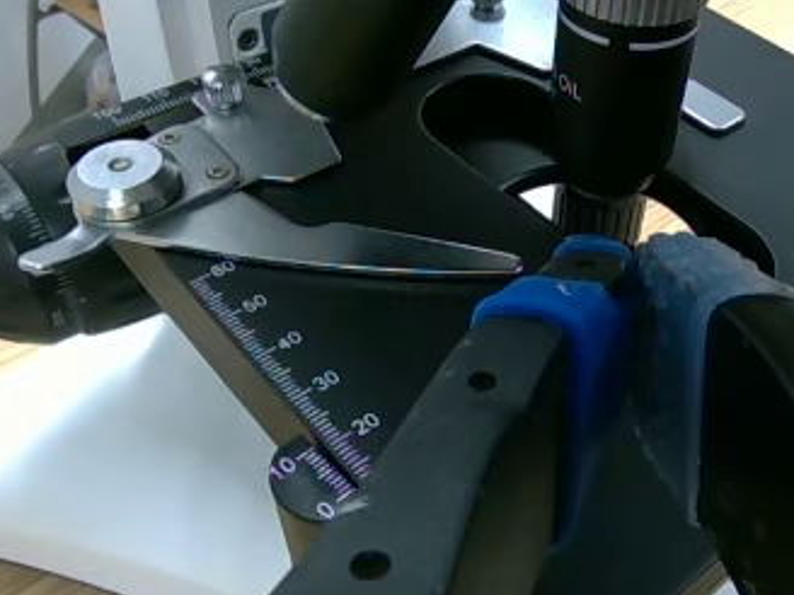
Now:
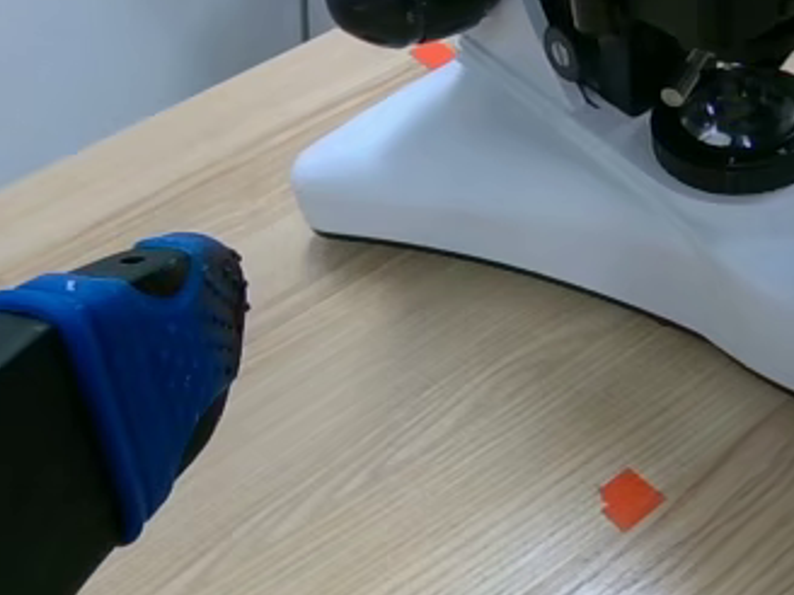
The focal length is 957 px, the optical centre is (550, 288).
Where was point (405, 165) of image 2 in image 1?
[56, 484]
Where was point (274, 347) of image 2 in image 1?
out of view
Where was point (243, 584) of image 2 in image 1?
out of view
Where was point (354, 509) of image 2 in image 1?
out of view
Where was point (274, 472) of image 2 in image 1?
out of view
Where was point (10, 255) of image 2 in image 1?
out of view
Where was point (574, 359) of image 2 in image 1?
out of view
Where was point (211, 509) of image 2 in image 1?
out of view
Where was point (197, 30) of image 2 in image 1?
out of view
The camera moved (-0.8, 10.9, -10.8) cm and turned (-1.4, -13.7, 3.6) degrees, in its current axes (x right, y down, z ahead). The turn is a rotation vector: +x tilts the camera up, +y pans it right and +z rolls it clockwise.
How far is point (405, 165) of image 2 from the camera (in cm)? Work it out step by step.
Same point in image 1: (56, 484)
Lens distortion: small
Without the rotation = (56, 484) rotated by (1.4, 13.7, -3.6) degrees = (331, 465)
Shift in y = 465 - 165 = 300 px
Pixels from centre = 465 - 288 = 177 px
Depth = (focal length * move down - pixels from centre * move ahead) / shift = (957 * 10.9 - 177 * (-10.8)) / 300 = (10431.3 - (-1911.6)) / 300 = 12342.9 / 300 = 41.1 cm
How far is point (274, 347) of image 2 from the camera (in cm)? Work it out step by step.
Same point in image 1: out of view, so can't triangulate
Depth by eye ~ 42.1 cm
